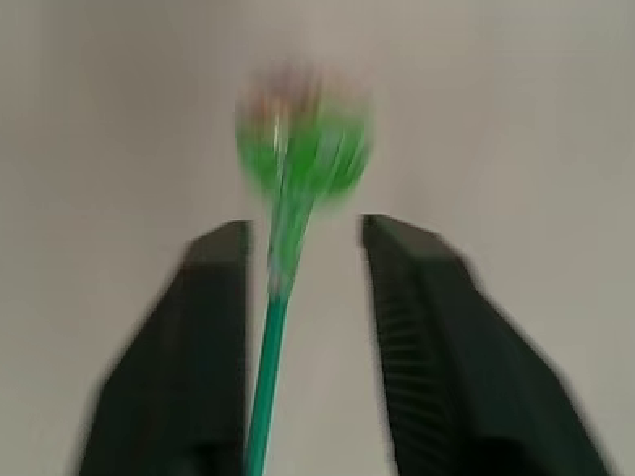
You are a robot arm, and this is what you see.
What's the straight distance from the spot at (426, 248) over to the spot at (243, 248) in inches? Return JSON. Answer: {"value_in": 0.9}
What's the straight distance from the spot at (566, 416) over to the spot at (295, 130) in inches? Return JSON. Answer: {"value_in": 2.4}
What's the straight distance from the spot at (449, 298) over to the spot at (213, 233) in inches? Return JSON. Answer: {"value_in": 1.3}
7 inches: is the spot at (449, 298) farther than that from the camera? Return JSON. Answer: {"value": false}
Determine whether the spot at (295, 130) is positioned farther from the camera than the spot at (243, 248). Return JSON. Answer: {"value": true}
Find the distance between the spot at (193, 284) and the camera. (Unit: inches) Return JSON. Answer: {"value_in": 2.9}
Give the depth of the spot at (566, 416) relative to the camera. (Unit: inches) Return JSON. Answer: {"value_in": 2.6}
Estimate the distance from the camera to the spot at (213, 233). (Unit: inches) Return JSON. Answer: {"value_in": 3.4}
